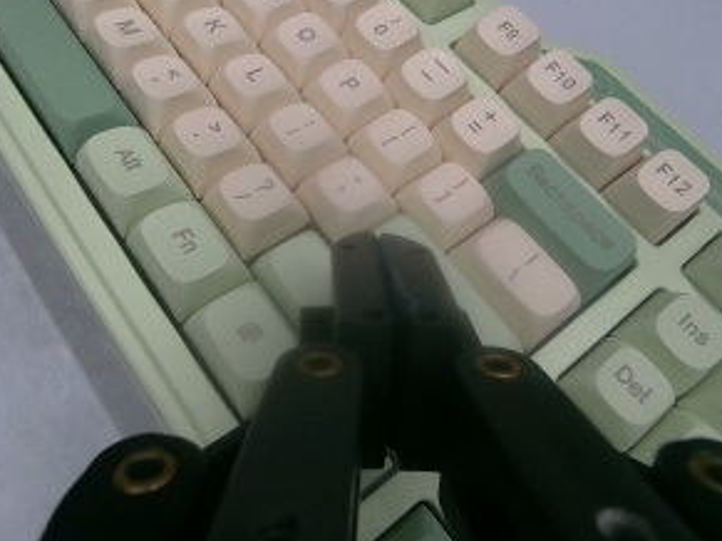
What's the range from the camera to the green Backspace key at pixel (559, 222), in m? 0.123
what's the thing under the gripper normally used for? It's used for typing text and commands into a computer.
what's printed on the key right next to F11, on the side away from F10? F12
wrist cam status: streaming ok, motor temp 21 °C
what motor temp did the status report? 21 °C
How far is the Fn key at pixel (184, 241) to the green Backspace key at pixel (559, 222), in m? 0.082
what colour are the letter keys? pale cream-pink
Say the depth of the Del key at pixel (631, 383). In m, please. 0.112
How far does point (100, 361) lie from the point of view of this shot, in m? 0.119
